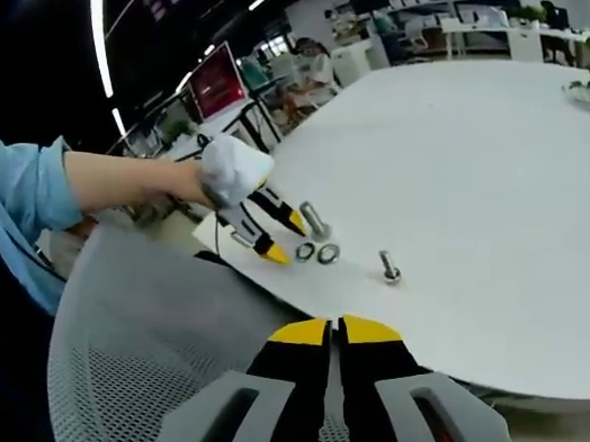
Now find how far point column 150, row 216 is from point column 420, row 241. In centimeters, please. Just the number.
508.7
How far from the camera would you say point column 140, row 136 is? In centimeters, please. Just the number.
413.1
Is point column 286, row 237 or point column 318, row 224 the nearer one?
point column 318, row 224
